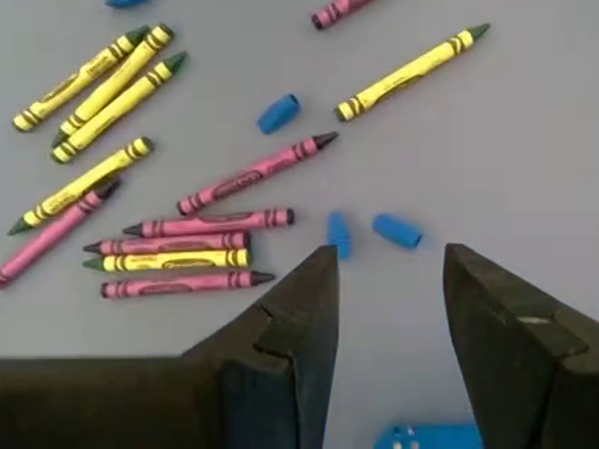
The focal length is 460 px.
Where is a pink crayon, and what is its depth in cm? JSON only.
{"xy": [295, 154], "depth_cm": 23.4}
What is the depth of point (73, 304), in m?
0.24
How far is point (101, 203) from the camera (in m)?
0.24
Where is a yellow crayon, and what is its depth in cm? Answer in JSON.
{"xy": [27, 120], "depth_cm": 25.0}
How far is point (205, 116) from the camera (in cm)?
24.7
